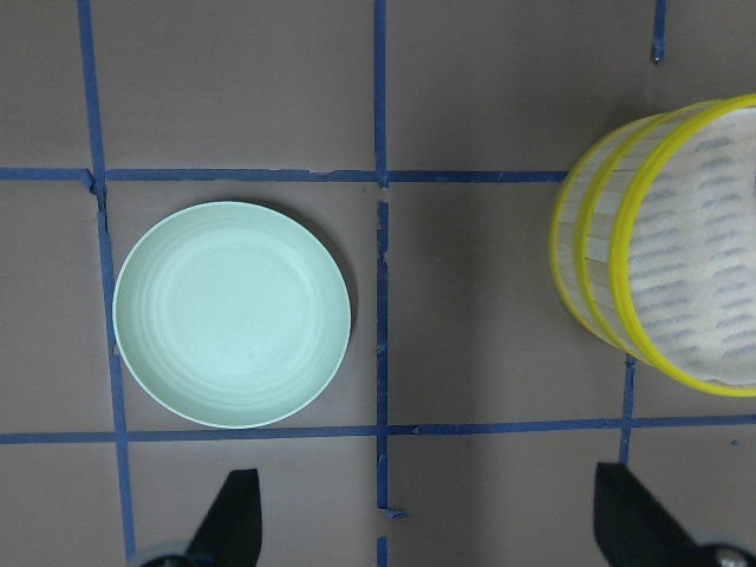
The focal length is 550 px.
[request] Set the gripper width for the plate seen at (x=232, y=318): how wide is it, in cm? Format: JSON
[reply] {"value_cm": 20.1}
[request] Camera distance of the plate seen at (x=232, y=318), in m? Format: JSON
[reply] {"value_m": 0.493}
